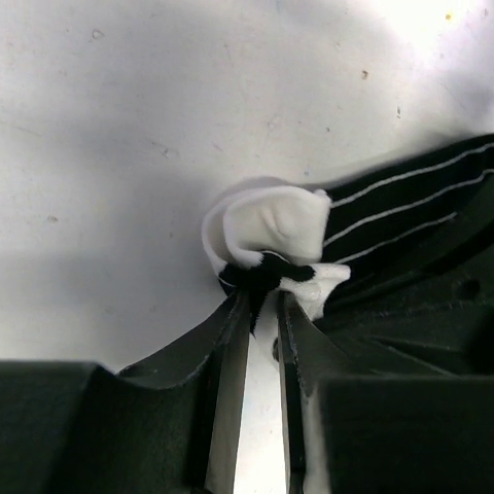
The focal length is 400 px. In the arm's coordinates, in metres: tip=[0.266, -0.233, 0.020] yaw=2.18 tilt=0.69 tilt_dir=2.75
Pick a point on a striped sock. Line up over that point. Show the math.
Striped sock: pixel (404, 201)
Where the gripper would land: (263, 297)
Error right in the image ≈ 0.075 m
Error up in the image ≈ 0.020 m
Image right, in the arm's axes = (cos(yaw), sin(yaw)) = (cos(2.18), sin(2.18)) = (-0.572, 0.820)
Image up, in the arm's axes = (-sin(yaw), cos(yaw)) = (-0.820, -0.572)
Move = error right × image right + error up × image up = 0.075 × (-0.572, 0.820) + 0.020 × (-0.820, -0.572) = (-0.059, 0.050) m
Goal = tip + move = (0.266, -0.233) + (-0.059, 0.050) = (0.207, -0.183) m
Distance to move = √((-0.059)² + 0.050²) = 0.077 m
Already lined up (within 0.02 m)? 0.077 ≥ 0.02, so no
